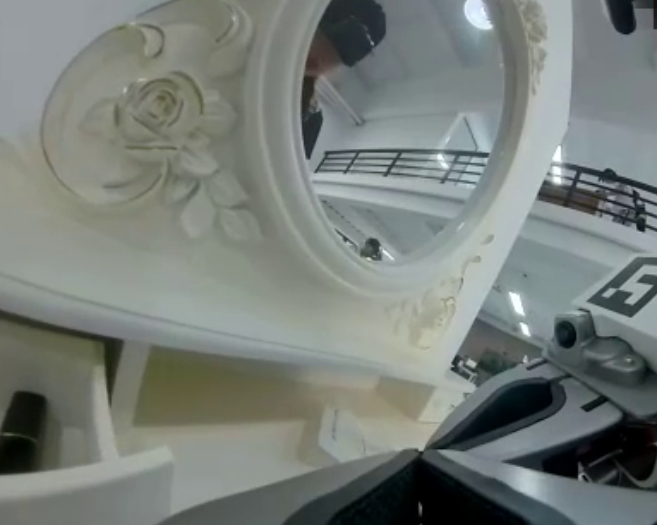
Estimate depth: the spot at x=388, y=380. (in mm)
About 410 mm.
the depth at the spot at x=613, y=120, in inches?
It's 88.0 in away.
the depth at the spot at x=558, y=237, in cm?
Close to 206.0 cm.
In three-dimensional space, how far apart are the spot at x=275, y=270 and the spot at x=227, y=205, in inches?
3.2 in
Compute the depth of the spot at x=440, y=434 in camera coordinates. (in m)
The spot at x=440, y=434 sits about 0.113 m away.
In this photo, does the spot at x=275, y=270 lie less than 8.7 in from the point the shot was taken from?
No
